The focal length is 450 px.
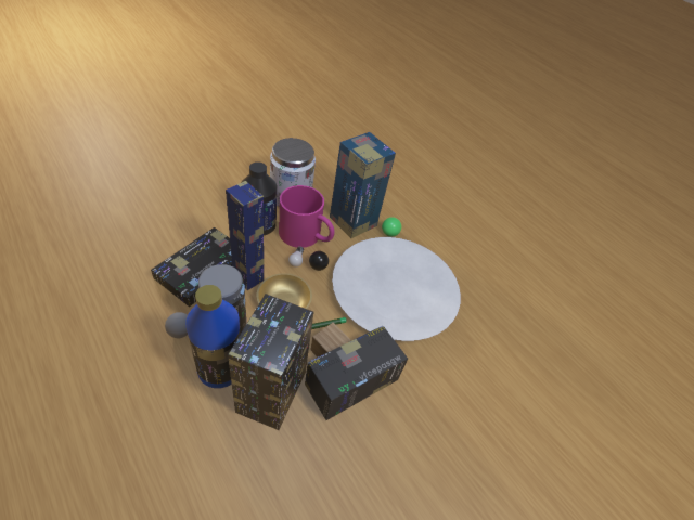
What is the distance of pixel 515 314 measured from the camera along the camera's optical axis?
0.823 meters

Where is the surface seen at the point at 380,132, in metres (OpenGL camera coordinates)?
(0.085, 0.328, -1.158)

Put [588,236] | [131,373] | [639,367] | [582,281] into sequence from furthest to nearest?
[588,236] → [582,281] → [639,367] → [131,373]

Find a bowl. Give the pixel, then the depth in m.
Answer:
[286,289], 0.786 m

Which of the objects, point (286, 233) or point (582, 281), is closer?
point (286, 233)

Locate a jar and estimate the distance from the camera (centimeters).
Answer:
[292, 164], 83.5 centimeters

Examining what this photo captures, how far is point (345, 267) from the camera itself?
82.4cm

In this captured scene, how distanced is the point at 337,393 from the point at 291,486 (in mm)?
132

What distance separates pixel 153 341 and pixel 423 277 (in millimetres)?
477

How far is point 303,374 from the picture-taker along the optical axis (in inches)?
26.41

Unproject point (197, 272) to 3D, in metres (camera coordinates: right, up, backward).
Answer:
(-0.251, -0.021, -0.758)

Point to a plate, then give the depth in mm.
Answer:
(396, 288), 821 mm

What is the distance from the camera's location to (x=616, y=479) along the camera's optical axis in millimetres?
648

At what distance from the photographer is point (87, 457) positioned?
575mm

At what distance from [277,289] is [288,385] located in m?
0.238

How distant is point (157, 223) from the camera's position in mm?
852

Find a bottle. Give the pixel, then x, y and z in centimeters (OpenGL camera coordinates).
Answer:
(213, 336), at (-16.6, -9.5, -55.9)

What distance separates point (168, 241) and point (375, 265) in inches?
15.19

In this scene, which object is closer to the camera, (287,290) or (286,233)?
(287,290)

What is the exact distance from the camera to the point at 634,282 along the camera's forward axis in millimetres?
922

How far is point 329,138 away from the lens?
3.648 feet
